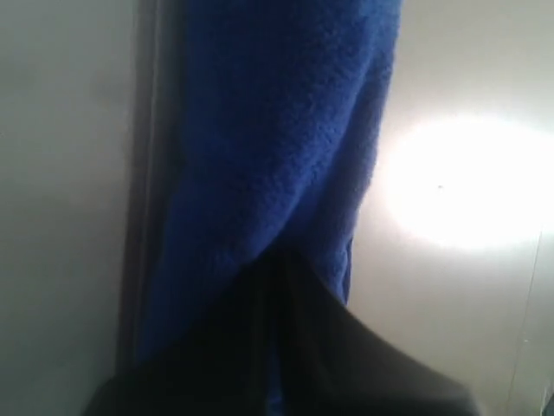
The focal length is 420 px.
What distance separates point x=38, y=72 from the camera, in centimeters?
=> About 9.1 cm.
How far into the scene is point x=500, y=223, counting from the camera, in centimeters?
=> About 33.1 cm.
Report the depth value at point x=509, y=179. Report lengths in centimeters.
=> About 33.1 cm.
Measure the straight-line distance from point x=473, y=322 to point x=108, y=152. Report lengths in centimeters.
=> About 30.0 cm.
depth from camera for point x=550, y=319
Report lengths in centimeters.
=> About 52.1 cm.
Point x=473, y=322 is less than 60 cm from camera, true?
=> Yes.
